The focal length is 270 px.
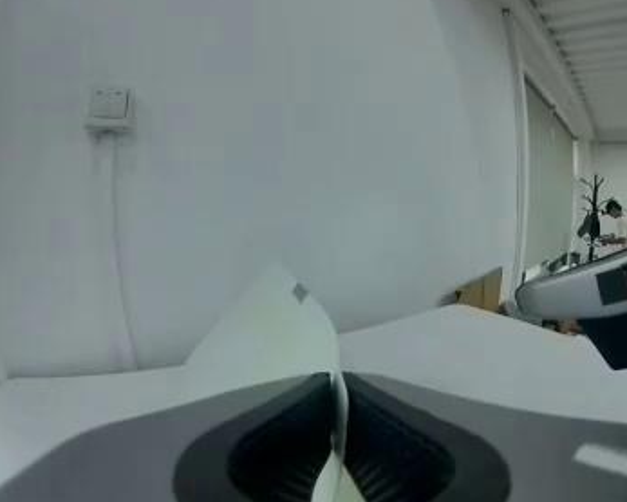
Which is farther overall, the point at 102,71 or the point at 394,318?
the point at 394,318

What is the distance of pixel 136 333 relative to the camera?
496 mm

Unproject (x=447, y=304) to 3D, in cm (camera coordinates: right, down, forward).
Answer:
(55.2, 22.5, 104.0)

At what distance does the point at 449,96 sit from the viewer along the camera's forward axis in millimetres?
914

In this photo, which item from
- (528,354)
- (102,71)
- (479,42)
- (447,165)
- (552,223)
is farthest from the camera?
(552,223)

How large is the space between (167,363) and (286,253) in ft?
1.191

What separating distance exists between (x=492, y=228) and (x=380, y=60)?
990 millimetres

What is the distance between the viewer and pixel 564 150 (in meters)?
2.796

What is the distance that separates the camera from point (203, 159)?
0.524 meters

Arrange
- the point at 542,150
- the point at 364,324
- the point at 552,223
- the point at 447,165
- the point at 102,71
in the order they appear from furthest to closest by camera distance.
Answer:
the point at 552,223, the point at 542,150, the point at 447,165, the point at 364,324, the point at 102,71

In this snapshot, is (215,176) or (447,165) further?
(447,165)

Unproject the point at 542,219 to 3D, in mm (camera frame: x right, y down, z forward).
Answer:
(2404, -325, 2293)

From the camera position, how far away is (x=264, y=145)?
0.582m

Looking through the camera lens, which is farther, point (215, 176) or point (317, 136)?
point (317, 136)

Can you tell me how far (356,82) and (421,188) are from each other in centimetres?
40.9

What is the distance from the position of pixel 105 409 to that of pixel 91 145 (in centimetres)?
46.1

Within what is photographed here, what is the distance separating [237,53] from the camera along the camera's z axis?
0.516 metres

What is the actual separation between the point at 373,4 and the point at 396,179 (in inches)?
23.32

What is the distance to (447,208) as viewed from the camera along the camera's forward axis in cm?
96.1

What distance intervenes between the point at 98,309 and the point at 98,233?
5.77 inches

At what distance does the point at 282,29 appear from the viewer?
0.555 metres

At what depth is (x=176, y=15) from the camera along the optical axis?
435mm

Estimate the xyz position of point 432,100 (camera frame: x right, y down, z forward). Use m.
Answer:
(0.431, -0.555, 0.858)
